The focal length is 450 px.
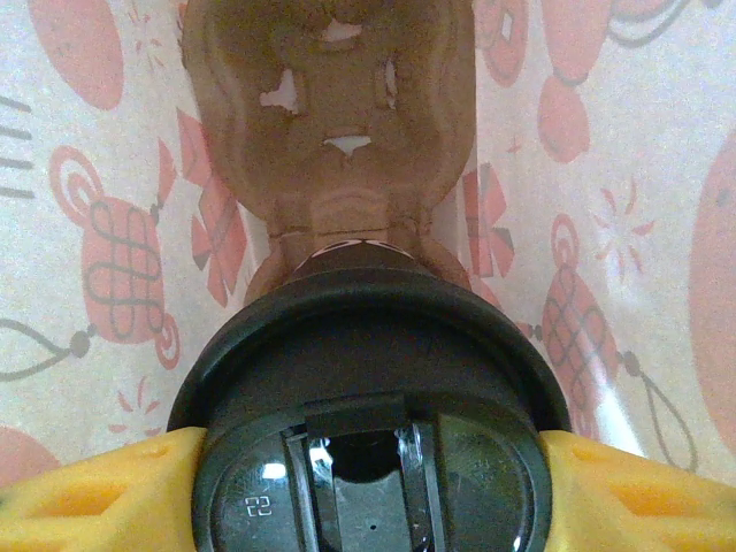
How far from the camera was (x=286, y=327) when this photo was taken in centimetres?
9.1

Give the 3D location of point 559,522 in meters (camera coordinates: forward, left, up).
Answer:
(0.080, -0.034, -0.043)

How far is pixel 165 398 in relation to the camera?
12.4cm

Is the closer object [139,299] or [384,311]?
[384,311]

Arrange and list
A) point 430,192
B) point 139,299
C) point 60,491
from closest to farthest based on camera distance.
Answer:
point 60,491 → point 139,299 → point 430,192

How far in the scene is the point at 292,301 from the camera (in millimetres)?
89

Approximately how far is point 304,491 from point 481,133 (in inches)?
5.53

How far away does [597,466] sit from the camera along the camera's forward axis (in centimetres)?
7.5

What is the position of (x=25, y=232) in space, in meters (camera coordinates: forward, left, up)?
(0.079, 0.060, 0.008)

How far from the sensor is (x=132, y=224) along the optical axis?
115mm

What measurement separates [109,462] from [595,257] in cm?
10.9

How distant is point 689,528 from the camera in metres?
0.058

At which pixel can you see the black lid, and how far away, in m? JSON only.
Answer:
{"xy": [286, 334], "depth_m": 0.092}

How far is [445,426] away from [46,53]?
103mm

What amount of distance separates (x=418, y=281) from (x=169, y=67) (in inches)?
4.49

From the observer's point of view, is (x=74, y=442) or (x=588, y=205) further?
(x=588, y=205)

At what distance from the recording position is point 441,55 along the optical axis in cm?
16.7

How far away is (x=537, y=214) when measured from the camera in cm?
13.5
